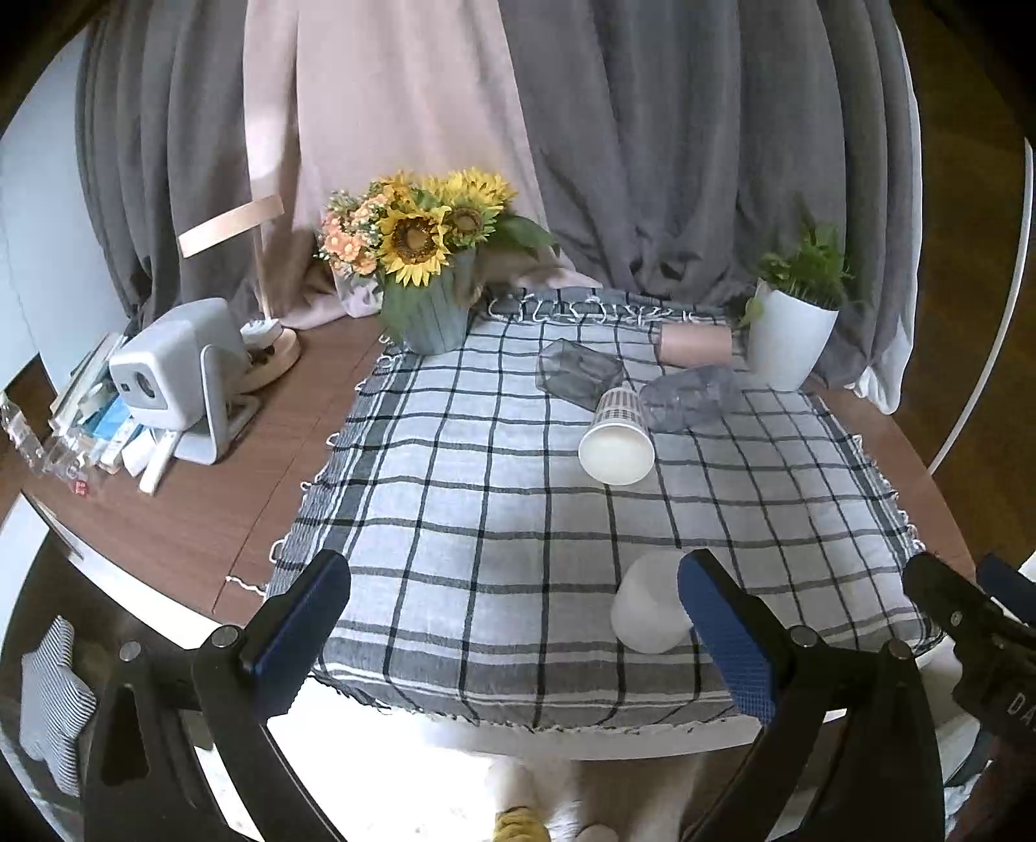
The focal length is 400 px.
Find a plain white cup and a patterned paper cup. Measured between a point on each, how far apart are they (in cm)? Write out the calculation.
Plain white cup: at (649, 618), depth ≈ 23.9 cm
Patterned paper cup: at (616, 451), depth ≈ 37.4 cm
Gap in the image plane ≈ 10.9 cm
Depth gap = 37.4 - 23.9 = 13.5 cm
Straight-line distance = √(gap in the image plane² + depth gap²) = √(10.9² + 13.5²) = 17.4 cm
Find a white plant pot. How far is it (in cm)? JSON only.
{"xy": [789, 334], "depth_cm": 46.2}
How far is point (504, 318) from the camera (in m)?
0.667
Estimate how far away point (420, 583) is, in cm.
31.5
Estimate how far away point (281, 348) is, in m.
0.579
